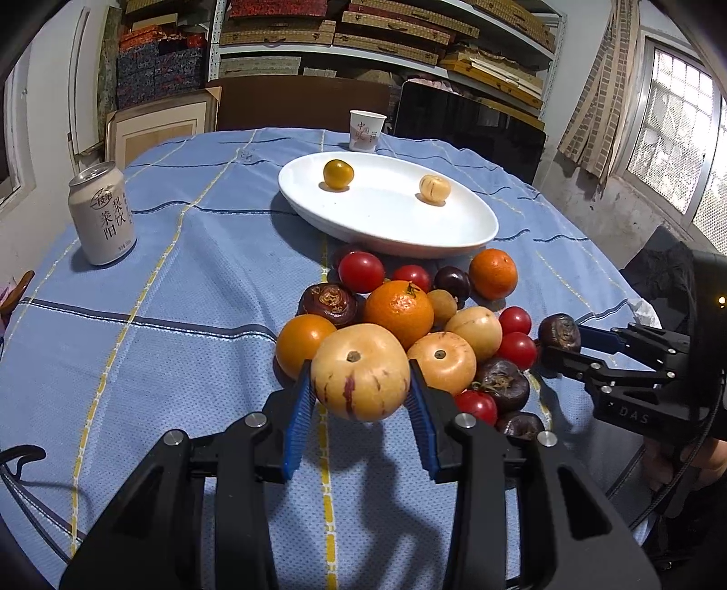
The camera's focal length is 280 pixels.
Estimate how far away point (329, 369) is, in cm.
10.1
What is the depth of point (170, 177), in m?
0.324
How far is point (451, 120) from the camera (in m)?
1.156
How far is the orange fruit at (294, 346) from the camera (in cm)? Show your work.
Real size ≈ 3.6 cm
Endpoints: (278, 366), (320, 315)
Size in the image = √((320 - 278)² + (366 - 315)²) = 66 px
Distance from the camera = focal length · real size / size in the image = 280 · 3.6 / 66 = 15.3 cm
